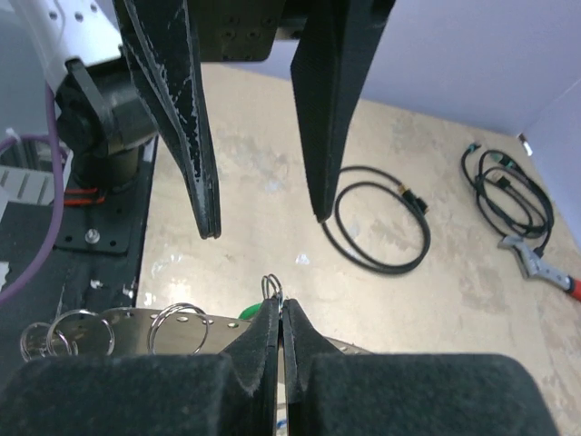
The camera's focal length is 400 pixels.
<question>How far away from the viewer does pixel (502, 97) sit? Roughly is fine.</question>
<answer>77 cm</answer>
<question>Camera-wise, pixel (9, 407) or pixel (406, 331), which is closer?</question>
<answer>pixel (9, 407)</answer>
<question>What's the camera depth reading for pixel (332, 157)? Roughly is fine.</question>
<answer>15 cm</answer>
